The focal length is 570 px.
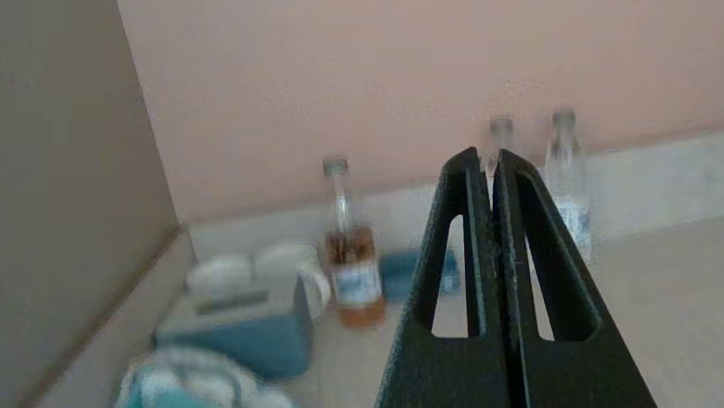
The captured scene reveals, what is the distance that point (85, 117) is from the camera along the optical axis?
0.64m

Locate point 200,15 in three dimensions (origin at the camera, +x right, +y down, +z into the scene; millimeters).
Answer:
(-207, -246, 762)

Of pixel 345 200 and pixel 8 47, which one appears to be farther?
pixel 345 200

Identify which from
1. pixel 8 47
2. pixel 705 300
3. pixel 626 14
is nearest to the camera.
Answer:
pixel 8 47

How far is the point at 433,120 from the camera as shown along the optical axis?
2.733 feet

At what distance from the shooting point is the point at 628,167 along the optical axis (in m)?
0.84

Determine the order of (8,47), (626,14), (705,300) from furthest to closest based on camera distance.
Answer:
(626,14) > (705,300) > (8,47)

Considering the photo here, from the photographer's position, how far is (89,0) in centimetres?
67.9

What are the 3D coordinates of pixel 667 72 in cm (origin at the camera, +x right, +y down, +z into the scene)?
(48.0, -20.7, 83.1)

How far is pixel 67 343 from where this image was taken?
54.1 centimetres

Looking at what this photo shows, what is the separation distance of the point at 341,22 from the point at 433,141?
21.5cm

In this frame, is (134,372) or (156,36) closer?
(134,372)

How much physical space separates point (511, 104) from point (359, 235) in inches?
12.17

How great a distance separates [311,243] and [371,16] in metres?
0.34

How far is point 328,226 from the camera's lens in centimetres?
74.1

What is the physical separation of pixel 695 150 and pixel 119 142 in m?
0.82

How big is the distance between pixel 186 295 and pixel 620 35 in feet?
2.35

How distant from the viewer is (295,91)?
31.70 inches

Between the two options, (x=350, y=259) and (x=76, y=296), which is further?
(x=350, y=259)

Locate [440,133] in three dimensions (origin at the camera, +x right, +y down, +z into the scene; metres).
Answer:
(0.119, -0.106, 0.840)

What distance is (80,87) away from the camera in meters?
0.63

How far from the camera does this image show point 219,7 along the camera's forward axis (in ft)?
2.50

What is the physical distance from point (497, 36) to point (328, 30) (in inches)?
9.51
